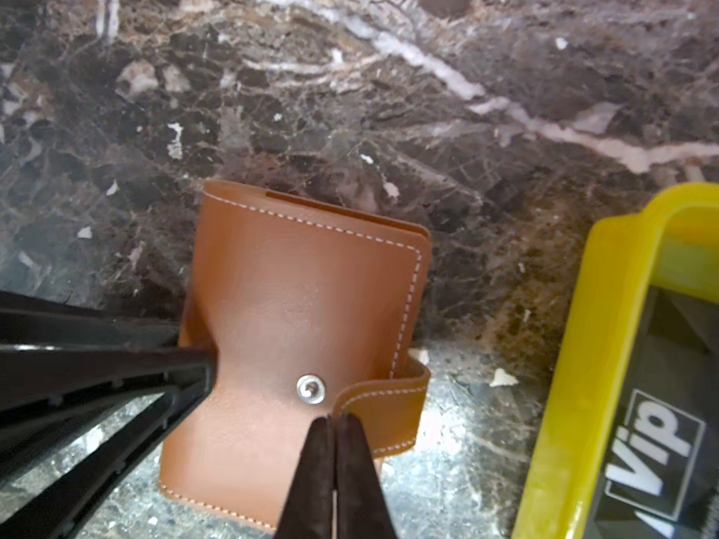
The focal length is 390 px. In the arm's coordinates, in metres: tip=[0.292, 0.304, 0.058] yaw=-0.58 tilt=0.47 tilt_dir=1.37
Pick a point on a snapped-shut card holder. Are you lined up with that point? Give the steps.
Snapped-shut card holder: at (307, 274)
Going straight down, the gripper lands at: (342, 389)
Offset right in the picture ≈ -0.010 m
Offset up in the picture ≈ 0.034 m
Picture right, in the arm's axes = (cos(yaw), sin(yaw)) = (cos(-0.58), sin(-0.58)) = (0.836, -0.548)
Picture up, in the arm's axes = (-sin(yaw), cos(yaw)) = (0.548, 0.836)
Move = offset right × picture right + offset up × picture up = -0.010 × (0.836, -0.548) + 0.034 × (0.548, 0.836) = (0.010, 0.034) m
Goal = tip + move = (0.292, 0.304) + (0.010, 0.034) = (0.302, 0.338) m
Length of the move = √(0.010² + 0.034²) = 0.035 m
Lined up (within 0.02 m)? 0.035 ≥ 0.02, so no
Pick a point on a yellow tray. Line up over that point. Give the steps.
Yellow tray: at (699, 257)
Going straight down, the gripper lands at: (342, 389)
Offset right in the picture ≈ 0.105 m
Offset up in the picture ≈ 0.038 m
Picture right, in the arm's axes = (cos(yaw), sin(yaw)) = (cos(-0.58), sin(-0.58)) = (0.836, -0.548)
Picture up, in the arm's axes = (-sin(yaw), cos(yaw)) = (0.548, 0.836)
Move = offset right × picture right + offset up × picture up = 0.105 × (0.836, -0.548) + 0.038 × (0.548, 0.836) = (0.109, -0.026) m
Goal = tip + move = (0.292, 0.304) + (0.109, -0.026) = (0.401, 0.278) m
Length of the move = √(0.109² + (-0.026)²) = 0.112 m
Lined up before the move (within 0.02 m)? 0.112 ≥ 0.02, so no
